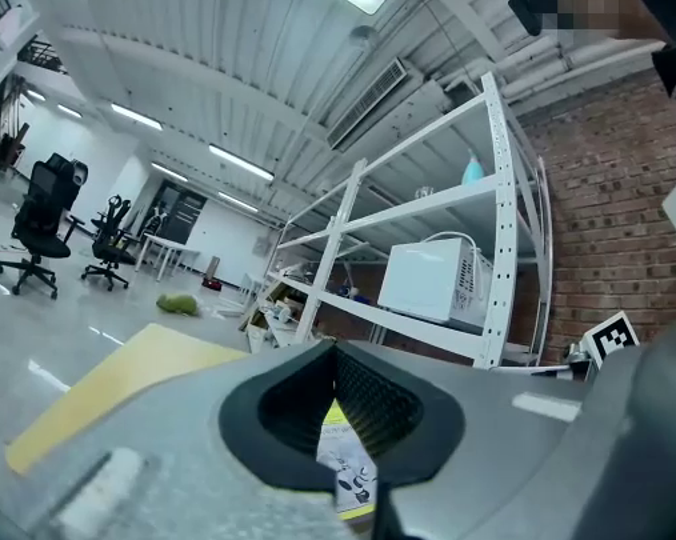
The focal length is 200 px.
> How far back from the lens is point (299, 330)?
About 1197 mm.
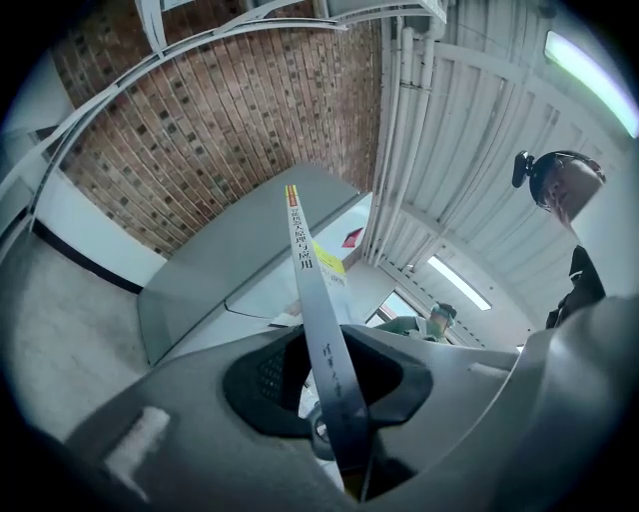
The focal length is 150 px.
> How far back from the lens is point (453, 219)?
About 1471 mm.
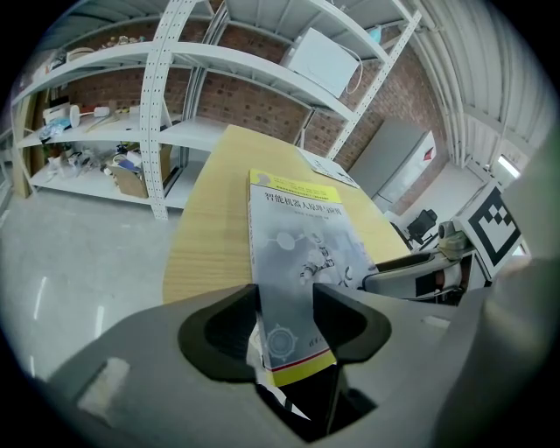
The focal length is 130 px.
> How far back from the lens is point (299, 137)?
About 1093 mm.
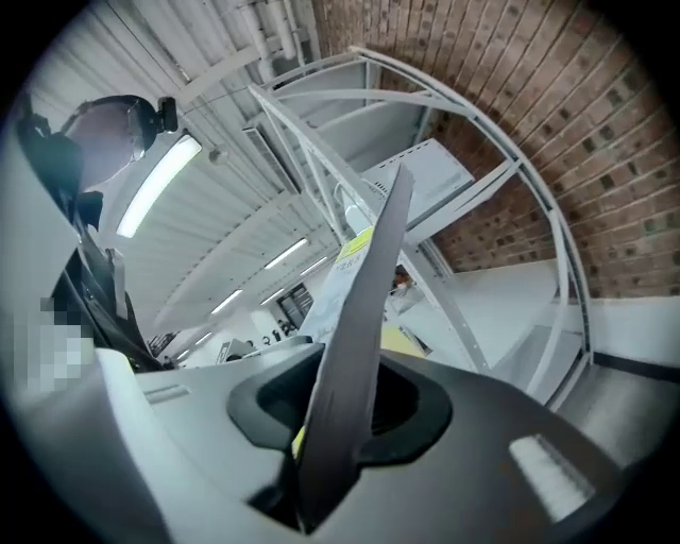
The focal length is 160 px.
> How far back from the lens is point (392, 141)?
About 618 mm.
